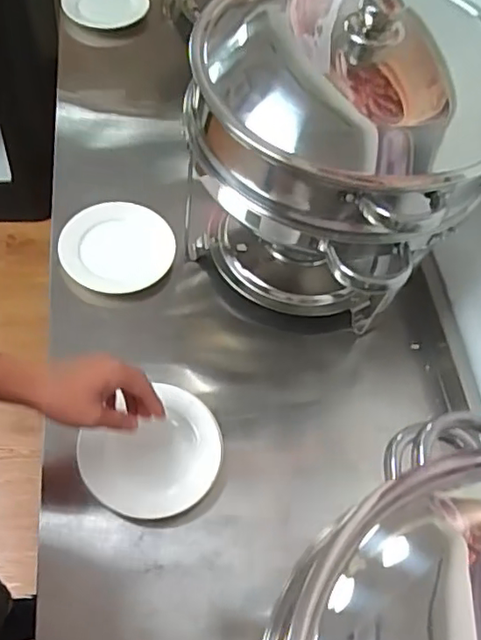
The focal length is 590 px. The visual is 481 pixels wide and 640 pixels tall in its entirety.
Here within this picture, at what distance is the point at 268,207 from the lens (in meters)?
0.594

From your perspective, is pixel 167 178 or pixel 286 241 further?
pixel 167 178

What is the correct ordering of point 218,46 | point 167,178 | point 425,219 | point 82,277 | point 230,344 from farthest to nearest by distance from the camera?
point 167,178 → point 230,344 → point 82,277 → point 218,46 → point 425,219

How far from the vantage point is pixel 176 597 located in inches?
22.76

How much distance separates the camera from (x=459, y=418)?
0.426 metres

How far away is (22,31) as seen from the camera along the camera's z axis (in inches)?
58.45

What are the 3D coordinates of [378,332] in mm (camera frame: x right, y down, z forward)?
(180, 19, 820)

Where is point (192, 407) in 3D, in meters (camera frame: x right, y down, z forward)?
(-0.058, 0.103, 0.681)

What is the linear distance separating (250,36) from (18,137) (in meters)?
1.262

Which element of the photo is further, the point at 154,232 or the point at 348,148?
the point at 154,232

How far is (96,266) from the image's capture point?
2.604 ft

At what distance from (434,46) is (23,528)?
129.1 cm

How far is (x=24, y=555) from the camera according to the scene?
133.2 centimetres

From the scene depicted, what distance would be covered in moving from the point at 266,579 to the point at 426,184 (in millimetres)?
406

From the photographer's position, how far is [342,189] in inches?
21.52

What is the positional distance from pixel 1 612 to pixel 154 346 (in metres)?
0.493

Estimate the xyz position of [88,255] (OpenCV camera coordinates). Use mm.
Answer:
(-209, -87, 798)

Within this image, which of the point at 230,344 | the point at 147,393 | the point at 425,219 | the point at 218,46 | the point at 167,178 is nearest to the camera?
the point at 425,219

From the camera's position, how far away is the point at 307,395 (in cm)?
99.5

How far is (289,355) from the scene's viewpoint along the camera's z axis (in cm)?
98.8

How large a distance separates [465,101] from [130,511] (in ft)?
1.853

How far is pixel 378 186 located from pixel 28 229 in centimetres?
157.9

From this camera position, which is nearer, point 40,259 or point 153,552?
point 153,552
